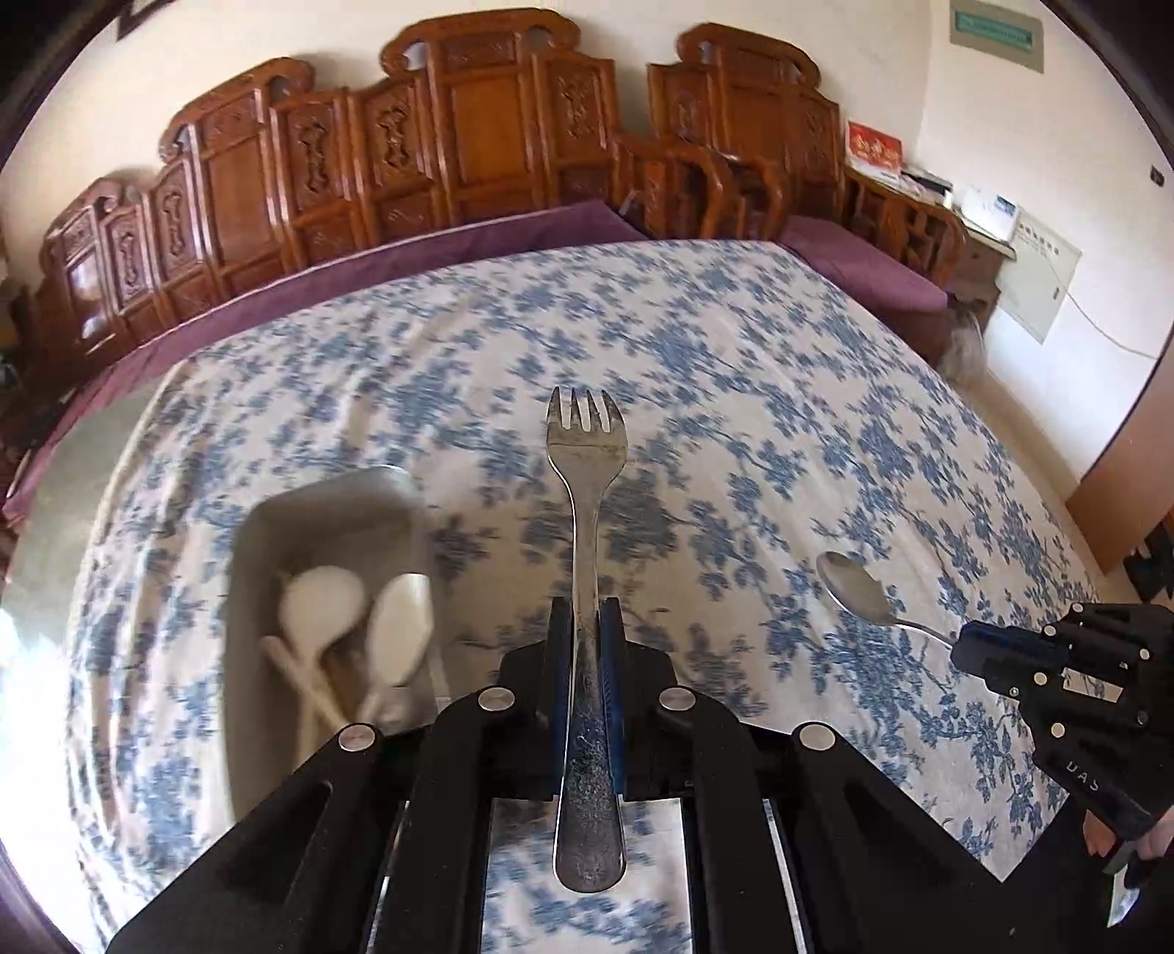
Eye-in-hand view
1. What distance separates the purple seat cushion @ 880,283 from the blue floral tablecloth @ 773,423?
around 814 mm
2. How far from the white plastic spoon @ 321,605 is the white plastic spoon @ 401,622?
around 53 mm
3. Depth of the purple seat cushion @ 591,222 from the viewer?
around 931 mm
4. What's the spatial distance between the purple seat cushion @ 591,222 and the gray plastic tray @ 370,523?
around 959 mm
